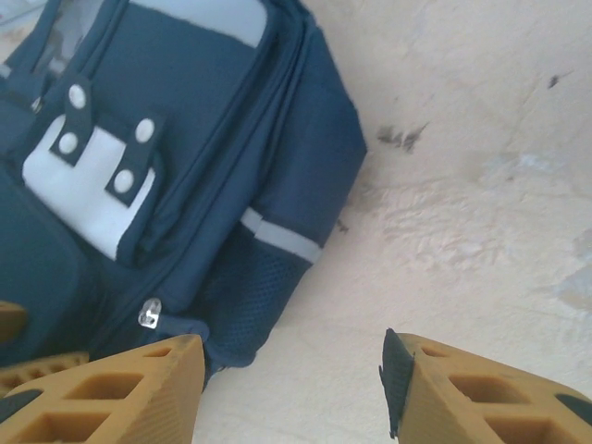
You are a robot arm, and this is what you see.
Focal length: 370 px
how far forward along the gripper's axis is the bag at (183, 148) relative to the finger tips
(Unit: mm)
139mm.
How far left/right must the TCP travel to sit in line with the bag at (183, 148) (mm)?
Left: 67mm.
